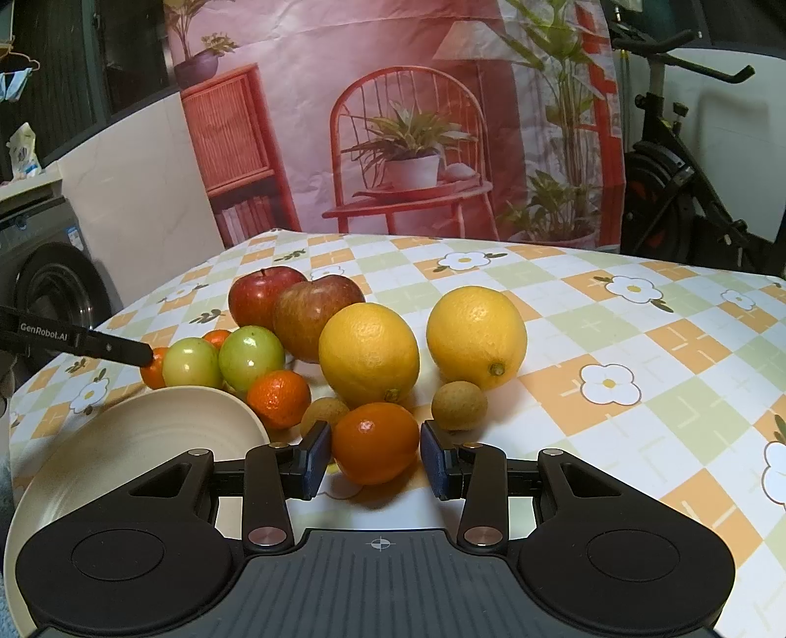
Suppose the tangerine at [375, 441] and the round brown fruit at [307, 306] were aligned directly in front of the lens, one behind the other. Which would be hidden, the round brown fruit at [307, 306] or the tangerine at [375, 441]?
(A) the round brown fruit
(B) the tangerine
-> A
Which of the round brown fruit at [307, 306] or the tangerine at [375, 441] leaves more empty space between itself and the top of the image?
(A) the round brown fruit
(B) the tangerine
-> B
